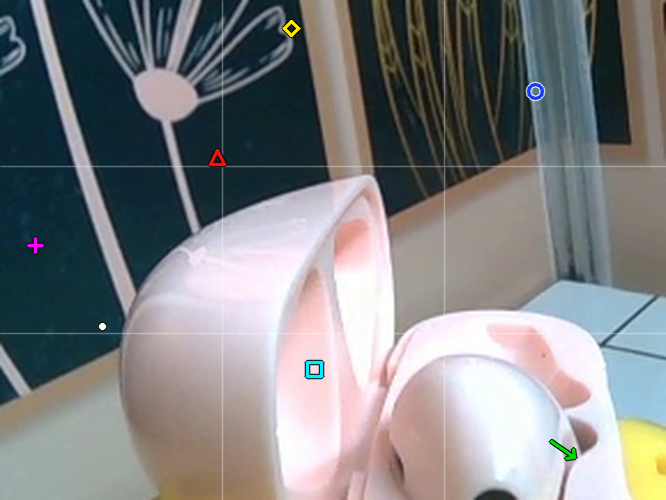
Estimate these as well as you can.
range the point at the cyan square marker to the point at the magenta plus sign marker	47 cm.
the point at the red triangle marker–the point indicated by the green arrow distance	53 cm.
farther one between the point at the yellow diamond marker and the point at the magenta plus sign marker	The point at the yellow diamond marker.
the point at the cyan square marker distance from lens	7 cm.
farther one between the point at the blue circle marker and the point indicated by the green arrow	The point at the blue circle marker.
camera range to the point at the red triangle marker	58 cm.
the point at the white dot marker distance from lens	55 cm.
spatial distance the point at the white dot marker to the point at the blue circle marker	44 cm.
